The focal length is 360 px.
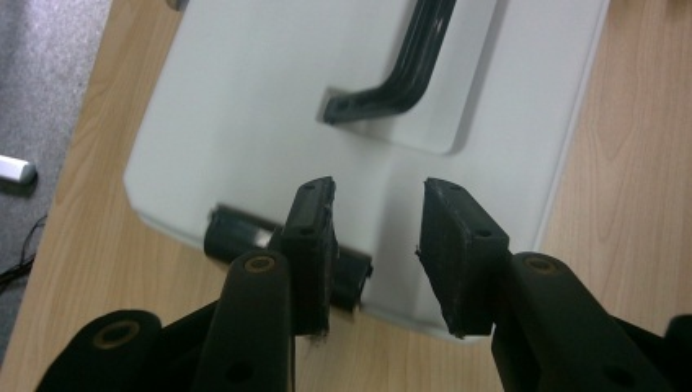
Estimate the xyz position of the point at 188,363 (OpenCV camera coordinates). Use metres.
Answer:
(-0.028, 0.029, 0.062)

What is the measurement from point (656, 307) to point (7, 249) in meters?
1.56

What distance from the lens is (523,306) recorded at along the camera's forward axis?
6.3 cm

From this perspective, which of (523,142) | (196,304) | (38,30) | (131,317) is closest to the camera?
(131,317)

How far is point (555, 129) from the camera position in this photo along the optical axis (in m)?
0.13

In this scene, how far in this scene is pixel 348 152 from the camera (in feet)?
0.47

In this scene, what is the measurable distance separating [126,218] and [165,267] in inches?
2.56

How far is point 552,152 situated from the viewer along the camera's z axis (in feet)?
0.42

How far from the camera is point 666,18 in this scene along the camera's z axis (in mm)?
262

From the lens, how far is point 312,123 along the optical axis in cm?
14.7

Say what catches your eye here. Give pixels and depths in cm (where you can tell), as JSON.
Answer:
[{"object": "carrying handle", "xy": [400, 72]}, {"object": "black latch", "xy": [245, 239], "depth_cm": 14.4}]

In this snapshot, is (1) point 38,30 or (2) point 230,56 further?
(1) point 38,30

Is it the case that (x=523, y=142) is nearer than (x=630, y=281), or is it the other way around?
(x=523, y=142)

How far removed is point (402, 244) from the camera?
133 mm

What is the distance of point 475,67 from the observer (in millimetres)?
139

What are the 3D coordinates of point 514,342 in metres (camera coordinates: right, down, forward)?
(0.032, 0.028, 0.067)

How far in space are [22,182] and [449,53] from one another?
4.745 ft

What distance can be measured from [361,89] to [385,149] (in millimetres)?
28
